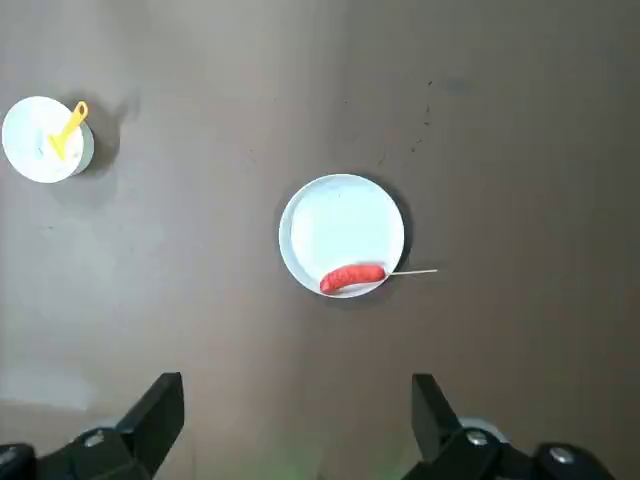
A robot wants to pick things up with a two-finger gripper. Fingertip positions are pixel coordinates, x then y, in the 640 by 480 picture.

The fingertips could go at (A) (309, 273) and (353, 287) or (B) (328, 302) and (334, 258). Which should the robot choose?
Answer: B

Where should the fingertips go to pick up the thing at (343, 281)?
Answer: [[384, 235], [408, 235]]

